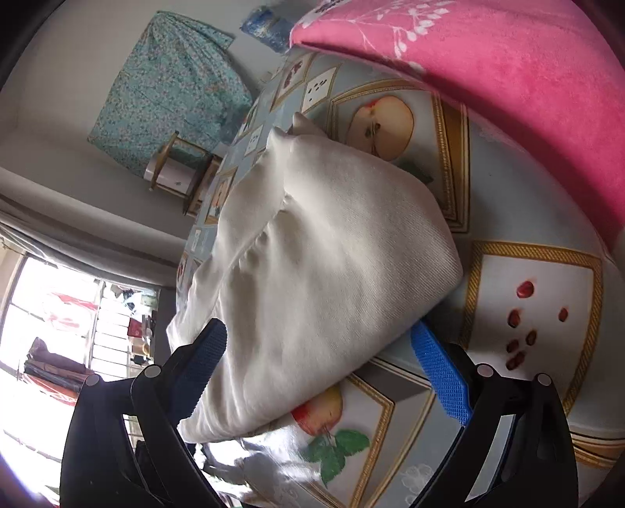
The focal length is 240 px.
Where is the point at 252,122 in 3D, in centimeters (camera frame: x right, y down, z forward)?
(-14.7, -29.2, 45.3)

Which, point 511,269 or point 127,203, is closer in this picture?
point 511,269

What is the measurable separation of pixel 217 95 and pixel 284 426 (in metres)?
1.996

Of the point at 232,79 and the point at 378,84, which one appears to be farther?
the point at 232,79

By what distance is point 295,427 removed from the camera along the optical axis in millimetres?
153

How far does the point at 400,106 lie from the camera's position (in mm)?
133

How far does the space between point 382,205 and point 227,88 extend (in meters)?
1.932

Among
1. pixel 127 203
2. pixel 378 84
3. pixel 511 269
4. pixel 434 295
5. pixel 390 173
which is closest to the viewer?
pixel 511 269

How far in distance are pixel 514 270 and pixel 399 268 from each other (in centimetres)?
5.0

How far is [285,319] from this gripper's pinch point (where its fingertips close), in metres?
0.030

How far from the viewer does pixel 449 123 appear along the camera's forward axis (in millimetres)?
106

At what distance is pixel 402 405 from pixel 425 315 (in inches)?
2.02

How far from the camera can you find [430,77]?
5.96 inches

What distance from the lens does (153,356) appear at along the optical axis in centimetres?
114.8

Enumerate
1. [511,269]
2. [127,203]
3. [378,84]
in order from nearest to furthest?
[511,269], [378,84], [127,203]

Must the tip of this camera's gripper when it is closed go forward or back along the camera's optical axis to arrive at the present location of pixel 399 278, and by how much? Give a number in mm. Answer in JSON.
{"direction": "back", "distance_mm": 31}

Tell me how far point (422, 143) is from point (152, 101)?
205.2 cm

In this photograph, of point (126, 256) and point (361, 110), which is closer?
point (361, 110)

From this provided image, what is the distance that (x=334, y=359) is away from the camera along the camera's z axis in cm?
11.6

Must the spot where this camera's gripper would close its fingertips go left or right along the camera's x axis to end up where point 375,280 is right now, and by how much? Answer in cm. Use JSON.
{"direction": "right", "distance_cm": 2.4}

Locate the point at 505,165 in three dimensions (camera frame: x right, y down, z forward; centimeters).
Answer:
(8.8, -4.3, 8.2)

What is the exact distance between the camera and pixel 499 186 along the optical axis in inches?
3.22

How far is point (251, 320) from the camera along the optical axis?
0.582 ft

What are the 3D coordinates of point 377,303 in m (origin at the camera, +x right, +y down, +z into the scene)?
(0.026, 0.021, 0.103)

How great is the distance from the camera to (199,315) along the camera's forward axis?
27.6 centimetres

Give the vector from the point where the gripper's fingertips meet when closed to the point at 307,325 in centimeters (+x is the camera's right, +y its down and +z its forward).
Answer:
(-0.8, 0.3, 0.3)

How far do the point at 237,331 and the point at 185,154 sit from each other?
78.48 inches
